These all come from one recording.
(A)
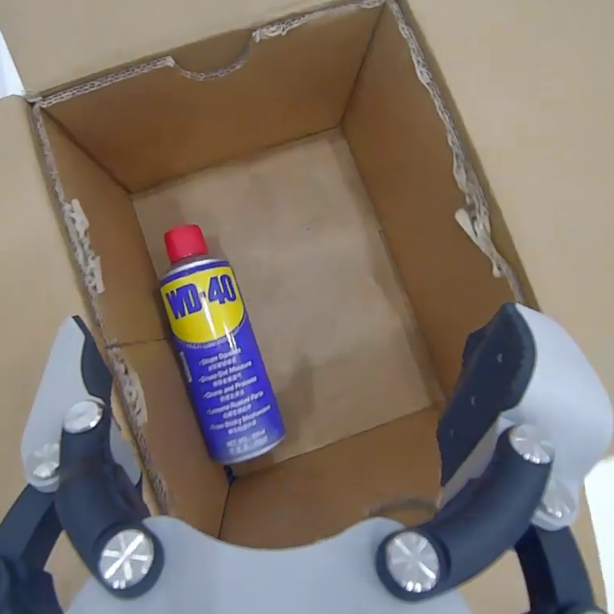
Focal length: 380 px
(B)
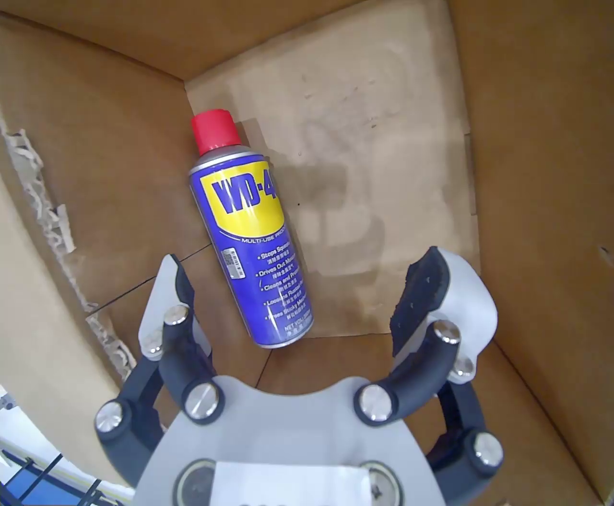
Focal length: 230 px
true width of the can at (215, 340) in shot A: 6.1 centimeters
